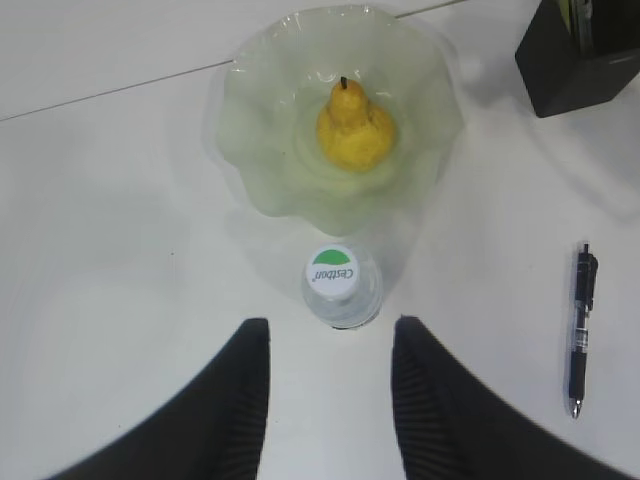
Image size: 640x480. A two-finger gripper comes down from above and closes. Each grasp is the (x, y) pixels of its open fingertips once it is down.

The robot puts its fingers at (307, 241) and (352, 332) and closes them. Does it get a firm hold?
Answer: Yes

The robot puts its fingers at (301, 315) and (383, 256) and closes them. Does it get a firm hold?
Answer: Yes

